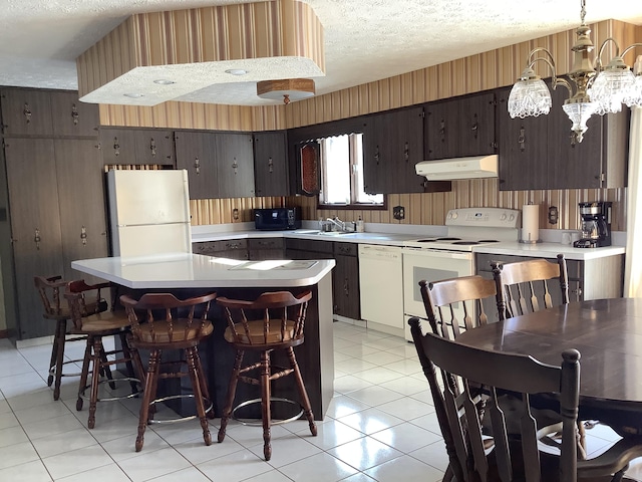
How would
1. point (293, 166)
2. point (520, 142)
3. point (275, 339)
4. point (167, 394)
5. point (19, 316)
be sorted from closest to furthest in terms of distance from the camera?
point (275, 339)
point (167, 394)
point (520, 142)
point (19, 316)
point (293, 166)

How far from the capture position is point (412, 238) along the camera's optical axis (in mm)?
5273

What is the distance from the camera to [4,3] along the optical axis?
10.0 feet

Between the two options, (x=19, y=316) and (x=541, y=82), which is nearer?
(x=541, y=82)

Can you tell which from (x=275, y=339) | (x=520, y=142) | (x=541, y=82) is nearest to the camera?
(x=541, y=82)

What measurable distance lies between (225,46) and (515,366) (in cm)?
253

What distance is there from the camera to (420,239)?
5098mm

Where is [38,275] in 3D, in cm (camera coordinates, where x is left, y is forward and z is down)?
(272, 541, 33)

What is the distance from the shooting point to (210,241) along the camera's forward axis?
6.18 metres

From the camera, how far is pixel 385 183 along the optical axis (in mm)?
5613

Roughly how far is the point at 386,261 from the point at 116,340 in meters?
2.41

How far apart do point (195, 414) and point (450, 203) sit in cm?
305

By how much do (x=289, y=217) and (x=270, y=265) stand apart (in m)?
3.24

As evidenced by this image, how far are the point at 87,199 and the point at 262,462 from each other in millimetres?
3774

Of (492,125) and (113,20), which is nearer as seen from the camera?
(113,20)

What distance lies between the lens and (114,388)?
404 cm

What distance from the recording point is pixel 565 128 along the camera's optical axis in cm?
404

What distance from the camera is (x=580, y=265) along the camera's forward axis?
12.4 ft

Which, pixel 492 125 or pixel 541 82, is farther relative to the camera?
pixel 492 125

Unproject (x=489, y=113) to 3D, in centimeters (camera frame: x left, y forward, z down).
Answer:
(-136, 456, -103)

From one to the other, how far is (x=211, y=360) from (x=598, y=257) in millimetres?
2679

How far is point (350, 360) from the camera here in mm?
4551

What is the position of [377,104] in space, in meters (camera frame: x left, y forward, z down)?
(-0.57, 5.66, -1.37)
